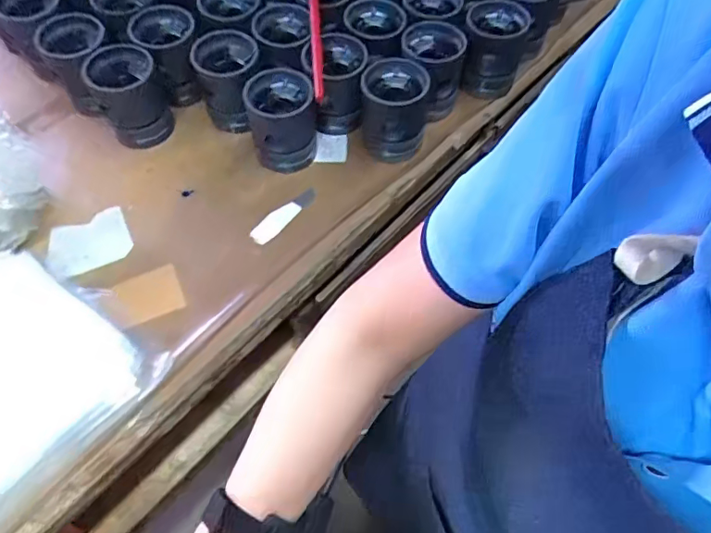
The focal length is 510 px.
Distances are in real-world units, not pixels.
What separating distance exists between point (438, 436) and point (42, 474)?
0.413m

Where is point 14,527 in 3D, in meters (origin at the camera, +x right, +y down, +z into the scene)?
(-0.344, 0.264, 0.518)

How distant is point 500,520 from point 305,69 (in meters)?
0.626

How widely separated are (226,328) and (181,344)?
2.15 inches

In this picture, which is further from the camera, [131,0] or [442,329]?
[131,0]

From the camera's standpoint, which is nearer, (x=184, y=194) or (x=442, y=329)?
(x=442, y=329)

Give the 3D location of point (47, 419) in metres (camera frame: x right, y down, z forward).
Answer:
(-0.343, 0.171, 0.572)

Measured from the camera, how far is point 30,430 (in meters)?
0.566

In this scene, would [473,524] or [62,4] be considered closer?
[473,524]

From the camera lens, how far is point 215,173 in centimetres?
76.0

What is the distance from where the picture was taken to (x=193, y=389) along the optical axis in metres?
0.610

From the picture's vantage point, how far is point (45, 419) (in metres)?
0.572

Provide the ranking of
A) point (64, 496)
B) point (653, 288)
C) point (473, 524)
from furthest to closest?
point (64, 496) > point (473, 524) > point (653, 288)

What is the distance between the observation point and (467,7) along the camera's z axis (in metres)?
0.846

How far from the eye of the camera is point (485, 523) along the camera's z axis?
0.399 metres

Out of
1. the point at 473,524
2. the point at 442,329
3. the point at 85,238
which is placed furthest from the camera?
the point at 85,238

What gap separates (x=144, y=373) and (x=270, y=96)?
423 mm

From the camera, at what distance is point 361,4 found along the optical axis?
82.3 cm

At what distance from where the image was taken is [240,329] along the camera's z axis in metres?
0.631

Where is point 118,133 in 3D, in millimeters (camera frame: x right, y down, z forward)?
(-373, -209, 808)

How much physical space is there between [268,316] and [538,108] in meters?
0.460

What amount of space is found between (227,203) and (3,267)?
29.6 centimetres

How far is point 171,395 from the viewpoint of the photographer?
598mm
